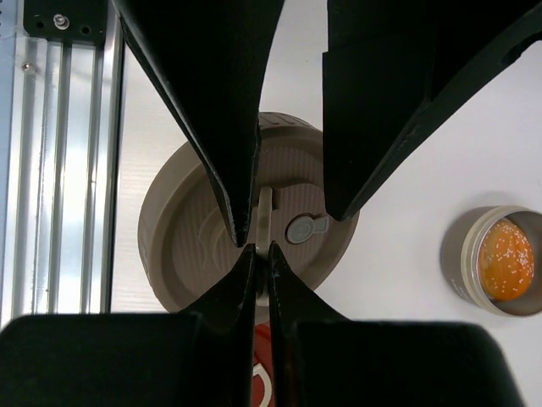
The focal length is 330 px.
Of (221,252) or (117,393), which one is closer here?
(117,393)

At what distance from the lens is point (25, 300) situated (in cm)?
31.4

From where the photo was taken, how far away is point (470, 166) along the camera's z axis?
38.1cm

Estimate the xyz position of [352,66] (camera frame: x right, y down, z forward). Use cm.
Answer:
(2.4, -4.2, 9.9)

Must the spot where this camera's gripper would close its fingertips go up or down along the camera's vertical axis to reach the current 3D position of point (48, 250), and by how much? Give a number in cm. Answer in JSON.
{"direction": "down", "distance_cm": 2.3}

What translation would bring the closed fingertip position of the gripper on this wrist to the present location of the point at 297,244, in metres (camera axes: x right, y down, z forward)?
(0.018, 0.000, 0.024)

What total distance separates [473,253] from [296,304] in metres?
0.31

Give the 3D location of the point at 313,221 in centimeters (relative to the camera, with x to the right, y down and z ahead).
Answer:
(2.2, 0.8, 16.9)

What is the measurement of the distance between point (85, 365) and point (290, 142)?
124mm

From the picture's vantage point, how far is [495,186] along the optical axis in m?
0.39

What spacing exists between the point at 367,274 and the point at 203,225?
0.26m

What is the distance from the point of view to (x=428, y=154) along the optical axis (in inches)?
14.71

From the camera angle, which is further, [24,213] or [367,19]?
[24,213]

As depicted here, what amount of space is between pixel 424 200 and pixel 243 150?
1.142ft

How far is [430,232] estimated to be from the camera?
373 mm

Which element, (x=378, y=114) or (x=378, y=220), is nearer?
(x=378, y=114)

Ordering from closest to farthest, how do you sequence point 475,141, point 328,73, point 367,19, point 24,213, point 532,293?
point 367,19
point 328,73
point 24,213
point 532,293
point 475,141

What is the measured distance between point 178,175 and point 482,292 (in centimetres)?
32.6

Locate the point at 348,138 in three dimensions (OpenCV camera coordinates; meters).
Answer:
(0.026, -0.022, 0.110)

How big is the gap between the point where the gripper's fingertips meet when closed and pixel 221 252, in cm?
2.1

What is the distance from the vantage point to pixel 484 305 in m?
0.33

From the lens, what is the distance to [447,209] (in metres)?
0.38

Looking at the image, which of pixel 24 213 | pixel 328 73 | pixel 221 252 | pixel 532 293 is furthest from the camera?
pixel 532 293

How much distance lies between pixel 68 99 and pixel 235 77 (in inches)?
13.36

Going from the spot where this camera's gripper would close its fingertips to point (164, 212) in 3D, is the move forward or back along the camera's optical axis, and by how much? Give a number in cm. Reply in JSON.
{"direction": "back", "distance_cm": 1.8}

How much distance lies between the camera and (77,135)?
0.32 metres

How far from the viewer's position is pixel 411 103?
0.08 m
